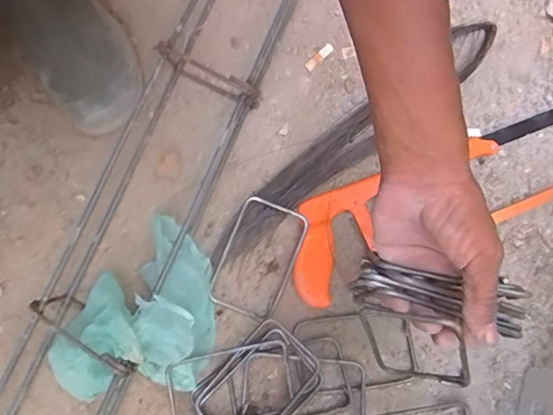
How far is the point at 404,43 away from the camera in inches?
12.03

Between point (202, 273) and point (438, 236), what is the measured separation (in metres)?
0.236

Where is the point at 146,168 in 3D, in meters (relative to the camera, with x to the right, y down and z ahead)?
(-0.144, -0.044, 0.515)

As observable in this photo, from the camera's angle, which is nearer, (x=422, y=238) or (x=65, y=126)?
(x=422, y=238)

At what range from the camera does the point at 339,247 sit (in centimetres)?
52.1

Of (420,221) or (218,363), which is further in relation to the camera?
(218,363)

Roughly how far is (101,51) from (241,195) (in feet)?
0.720

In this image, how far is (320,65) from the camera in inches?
21.84

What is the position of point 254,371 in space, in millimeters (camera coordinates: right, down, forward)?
(-23, 164, 483)

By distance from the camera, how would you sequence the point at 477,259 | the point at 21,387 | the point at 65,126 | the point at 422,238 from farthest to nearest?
the point at 65,126 > the point at 21,387 > the point at 422,238 > the point at 477,259

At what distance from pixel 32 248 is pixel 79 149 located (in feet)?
0.387

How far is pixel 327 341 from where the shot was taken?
0.493m

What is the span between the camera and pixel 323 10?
0.567 meters

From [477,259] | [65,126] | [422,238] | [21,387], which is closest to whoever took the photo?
[477,259]

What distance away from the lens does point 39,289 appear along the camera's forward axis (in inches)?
19.03

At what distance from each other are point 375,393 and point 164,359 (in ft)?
0.691

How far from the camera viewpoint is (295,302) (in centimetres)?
50.2

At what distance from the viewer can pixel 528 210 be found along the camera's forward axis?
0.551 m

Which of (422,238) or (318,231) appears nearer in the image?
(422,238)

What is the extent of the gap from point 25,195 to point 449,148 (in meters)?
0.432

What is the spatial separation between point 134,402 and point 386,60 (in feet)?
1.285

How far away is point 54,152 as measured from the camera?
512 millimetres

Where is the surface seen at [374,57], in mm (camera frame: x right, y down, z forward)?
(65, -101, 324)
